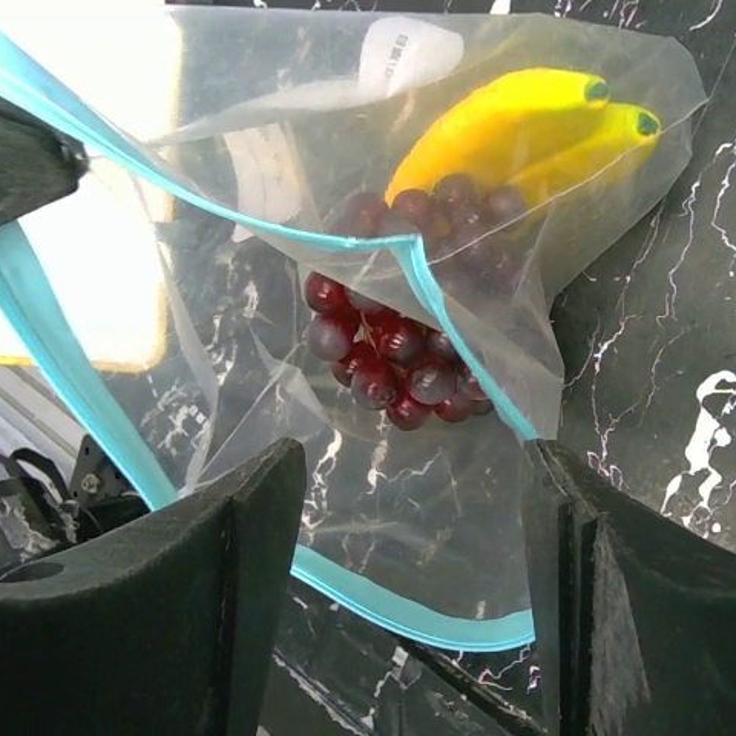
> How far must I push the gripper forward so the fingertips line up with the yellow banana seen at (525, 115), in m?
0.154
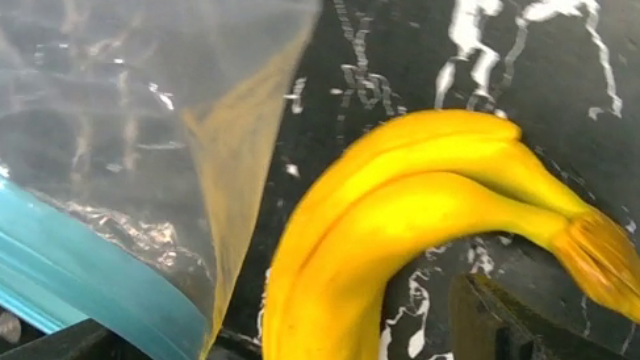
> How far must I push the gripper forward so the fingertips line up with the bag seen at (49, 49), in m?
0.172
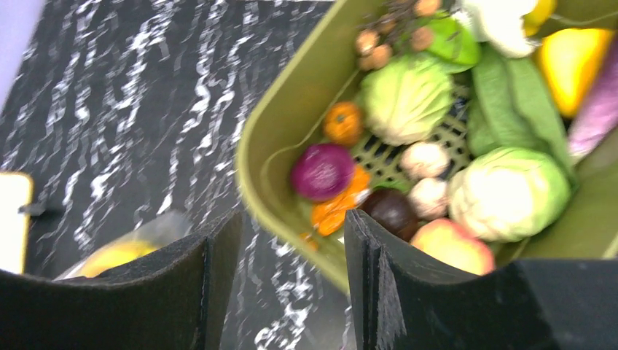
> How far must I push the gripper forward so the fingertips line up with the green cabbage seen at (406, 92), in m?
0.185
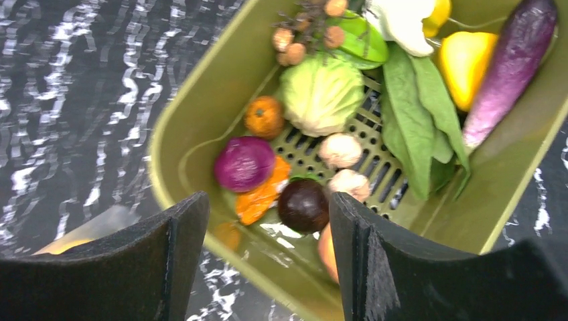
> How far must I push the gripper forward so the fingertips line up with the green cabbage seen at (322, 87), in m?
0.176
